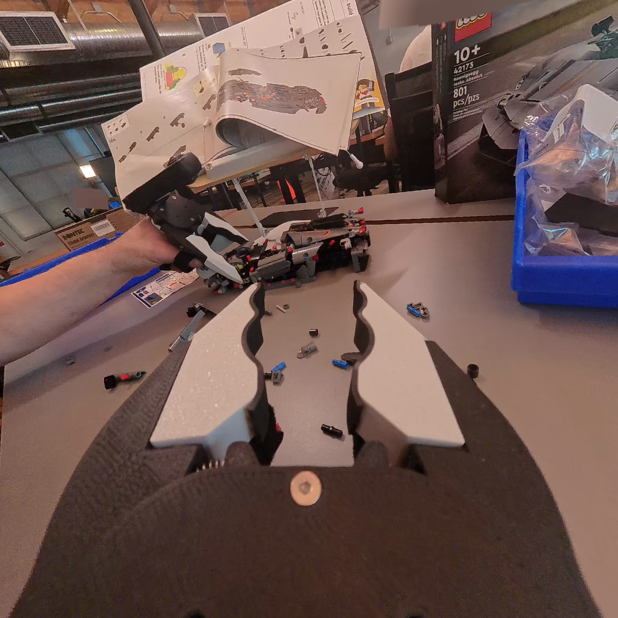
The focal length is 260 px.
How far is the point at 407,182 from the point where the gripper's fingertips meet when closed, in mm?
1120

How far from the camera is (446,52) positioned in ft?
1.165

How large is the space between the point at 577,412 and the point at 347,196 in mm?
3173

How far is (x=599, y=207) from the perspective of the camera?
0.758 ft

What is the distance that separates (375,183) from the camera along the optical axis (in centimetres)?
231.5

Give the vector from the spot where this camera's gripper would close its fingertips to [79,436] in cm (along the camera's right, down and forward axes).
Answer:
(-23.9, 14.7, 11.6)

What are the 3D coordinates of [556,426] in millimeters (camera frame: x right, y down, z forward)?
(147, 70, 154)

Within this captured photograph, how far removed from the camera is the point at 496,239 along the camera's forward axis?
1.083 feet

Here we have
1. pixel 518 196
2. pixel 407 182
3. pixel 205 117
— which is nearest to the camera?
pixel 518 196

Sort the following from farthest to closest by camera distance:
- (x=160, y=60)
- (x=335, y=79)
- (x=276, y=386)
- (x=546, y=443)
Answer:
(x=160, y=60)
(x=335, y=79)
(x=276, y=386)
(x=546, y=443)

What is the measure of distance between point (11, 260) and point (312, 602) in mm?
5237

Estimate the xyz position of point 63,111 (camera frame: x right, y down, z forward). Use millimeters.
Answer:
(-4521, -3639, 4770)

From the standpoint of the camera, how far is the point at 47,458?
25.6cm

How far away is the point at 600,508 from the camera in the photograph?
0.124 m

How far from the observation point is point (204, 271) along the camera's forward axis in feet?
1.372

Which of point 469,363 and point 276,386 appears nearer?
point 469,363

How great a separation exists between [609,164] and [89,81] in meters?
6.507

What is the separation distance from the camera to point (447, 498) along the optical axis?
4.8 centimetres

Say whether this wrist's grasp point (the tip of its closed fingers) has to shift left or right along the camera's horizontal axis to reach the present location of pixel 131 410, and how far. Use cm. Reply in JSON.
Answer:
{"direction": "left", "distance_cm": 4.7}

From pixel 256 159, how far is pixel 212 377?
45.3 centimetres

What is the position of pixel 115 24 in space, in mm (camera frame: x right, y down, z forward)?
(-2662, -3910, 3565)

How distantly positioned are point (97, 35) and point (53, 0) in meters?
0.618

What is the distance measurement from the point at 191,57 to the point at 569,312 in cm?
72.7

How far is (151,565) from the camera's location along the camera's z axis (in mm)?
40

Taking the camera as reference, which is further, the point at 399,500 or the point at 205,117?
the point at 205,117

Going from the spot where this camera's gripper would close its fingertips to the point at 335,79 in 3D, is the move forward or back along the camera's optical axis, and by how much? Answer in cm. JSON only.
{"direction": "forward", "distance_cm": 27.5}

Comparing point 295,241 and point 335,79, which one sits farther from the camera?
point 335,79
